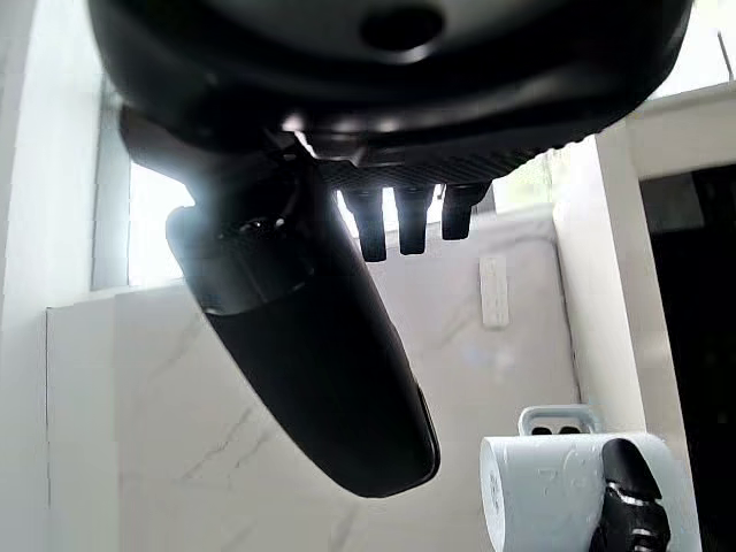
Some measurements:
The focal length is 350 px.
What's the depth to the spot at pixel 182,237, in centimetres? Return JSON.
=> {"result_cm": 7.1}
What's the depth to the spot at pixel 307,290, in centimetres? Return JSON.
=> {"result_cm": 7.8}
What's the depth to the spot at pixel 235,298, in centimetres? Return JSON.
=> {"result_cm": 7.5}
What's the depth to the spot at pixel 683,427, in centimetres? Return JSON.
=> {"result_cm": 40.1}
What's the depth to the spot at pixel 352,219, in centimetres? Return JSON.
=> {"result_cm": 15.3}
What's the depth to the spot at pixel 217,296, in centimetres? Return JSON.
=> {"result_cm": 7.6}
